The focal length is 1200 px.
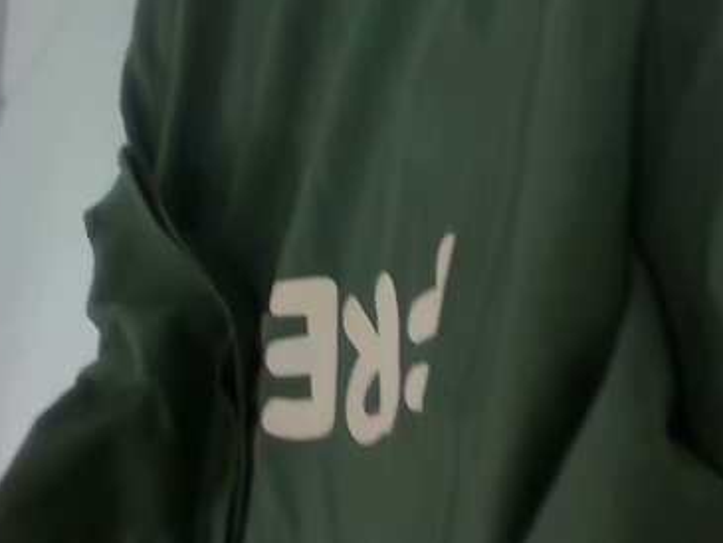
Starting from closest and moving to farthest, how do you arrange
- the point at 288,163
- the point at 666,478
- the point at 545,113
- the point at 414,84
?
the point at 666,478 < the point at 545,113 < the point at 414,84 < the point at 288,163

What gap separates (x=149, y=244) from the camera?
0.48 metres

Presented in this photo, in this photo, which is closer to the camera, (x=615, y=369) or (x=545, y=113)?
(x=615, y=369)

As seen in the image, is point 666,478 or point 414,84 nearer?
point 666,478

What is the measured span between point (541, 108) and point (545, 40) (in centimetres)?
1.8

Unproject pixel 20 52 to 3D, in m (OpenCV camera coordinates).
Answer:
(-0.267, -0.172, 0.938)

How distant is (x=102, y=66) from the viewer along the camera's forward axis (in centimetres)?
71.8

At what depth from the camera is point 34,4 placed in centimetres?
91.5

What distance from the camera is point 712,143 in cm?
25.3

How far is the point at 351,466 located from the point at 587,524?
139 mm

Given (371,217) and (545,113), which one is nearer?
(545,113)

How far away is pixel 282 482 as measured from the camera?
411 millimetres

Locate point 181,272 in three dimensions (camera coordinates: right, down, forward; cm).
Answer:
(-6.9, 0.0, 46.0)

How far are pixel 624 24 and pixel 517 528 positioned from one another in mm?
120

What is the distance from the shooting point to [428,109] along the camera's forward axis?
36.0 cm

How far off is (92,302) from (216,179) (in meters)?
0.07

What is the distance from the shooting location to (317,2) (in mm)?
436

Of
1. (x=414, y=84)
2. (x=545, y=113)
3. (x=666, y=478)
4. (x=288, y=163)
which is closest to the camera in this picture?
(x=666, y=478)

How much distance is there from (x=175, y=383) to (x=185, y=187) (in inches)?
4.19

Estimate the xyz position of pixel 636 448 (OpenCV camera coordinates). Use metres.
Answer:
(0.056, 0.036, 0.248)

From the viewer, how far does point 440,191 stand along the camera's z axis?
0.35 m

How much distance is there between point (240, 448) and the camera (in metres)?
0.44

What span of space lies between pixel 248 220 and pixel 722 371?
0.24 meters
